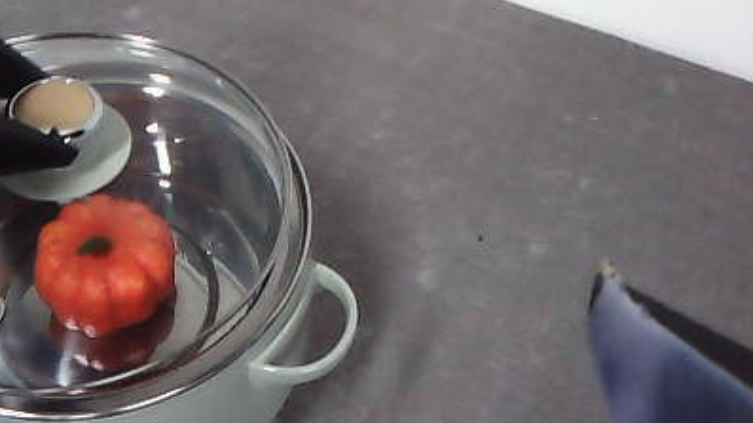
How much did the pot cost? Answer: I can't tell the pot's price from the photo.
Tell me the width of the pumpkin at (105, 260) in the real world. In cm, please. Answer: 7.8
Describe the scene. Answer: A pale green pot with a glass lid sits on a grey surface, with a red-orange pumpkin-shaped item seen through the glass. A dark gripper finger is at the lid's knob on the left, and a blue and black pointed object enters from the lower right. A white area shows in the top right corner.
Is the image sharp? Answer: It's a little soft and grainy, but the main objects are still easy to make out.
